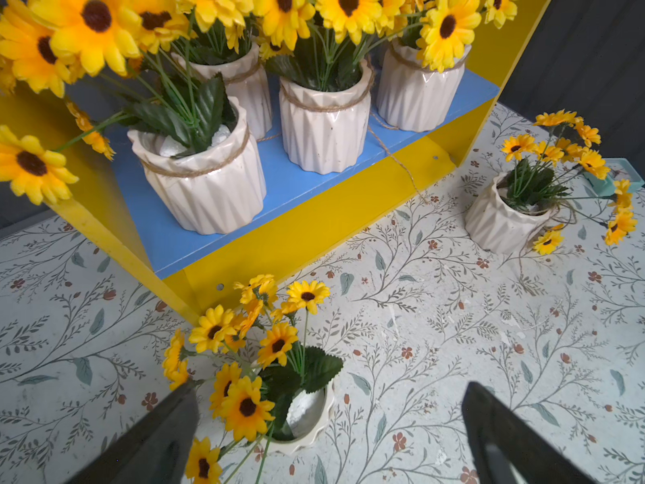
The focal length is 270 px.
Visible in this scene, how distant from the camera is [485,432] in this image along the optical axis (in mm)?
79

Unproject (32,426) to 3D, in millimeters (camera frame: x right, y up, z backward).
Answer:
(-304, -181, -291)

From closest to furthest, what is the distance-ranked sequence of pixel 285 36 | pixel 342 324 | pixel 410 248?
pixel 285 36 → pixel 342 324 → pixel 410 248

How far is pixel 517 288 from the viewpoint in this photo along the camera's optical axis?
14.98 inches

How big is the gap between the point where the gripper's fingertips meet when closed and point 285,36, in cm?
15.9

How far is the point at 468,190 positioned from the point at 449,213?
0.221 ft

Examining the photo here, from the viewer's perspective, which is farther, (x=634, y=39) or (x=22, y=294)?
(x=634, y=39)

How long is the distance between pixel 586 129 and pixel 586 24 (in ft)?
1.244

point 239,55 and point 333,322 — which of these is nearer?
point 239,55

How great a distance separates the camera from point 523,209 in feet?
1.194

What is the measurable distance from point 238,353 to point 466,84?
0.464 m

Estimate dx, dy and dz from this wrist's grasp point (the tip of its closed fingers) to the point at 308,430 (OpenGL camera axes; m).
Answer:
(-0.014, -0.101, -0.138)

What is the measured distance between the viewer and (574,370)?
12.77 inches

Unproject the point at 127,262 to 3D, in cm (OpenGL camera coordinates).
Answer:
(-14.4, -1.4, -20.4)

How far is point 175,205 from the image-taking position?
0.706 ft

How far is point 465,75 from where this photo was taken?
399mm

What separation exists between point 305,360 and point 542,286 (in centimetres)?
35.8

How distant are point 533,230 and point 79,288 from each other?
620mm

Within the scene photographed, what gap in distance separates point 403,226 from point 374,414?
25.2cm

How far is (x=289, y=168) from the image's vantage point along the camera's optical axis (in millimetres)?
293

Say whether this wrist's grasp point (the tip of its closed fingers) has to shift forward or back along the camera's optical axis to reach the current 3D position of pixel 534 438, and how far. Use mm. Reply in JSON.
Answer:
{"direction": "back", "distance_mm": 29}

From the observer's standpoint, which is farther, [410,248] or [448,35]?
[410,248]

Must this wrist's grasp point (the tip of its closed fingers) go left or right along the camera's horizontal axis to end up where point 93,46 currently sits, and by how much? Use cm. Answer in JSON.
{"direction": "left", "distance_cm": 9.0}

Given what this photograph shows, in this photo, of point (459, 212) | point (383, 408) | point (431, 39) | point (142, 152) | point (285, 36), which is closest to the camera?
point (285, 36)

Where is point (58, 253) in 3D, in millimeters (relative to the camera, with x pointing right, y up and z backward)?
(-380, -15, -399)

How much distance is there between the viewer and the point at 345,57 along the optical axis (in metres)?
0.223

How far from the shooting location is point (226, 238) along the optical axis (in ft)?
0.830
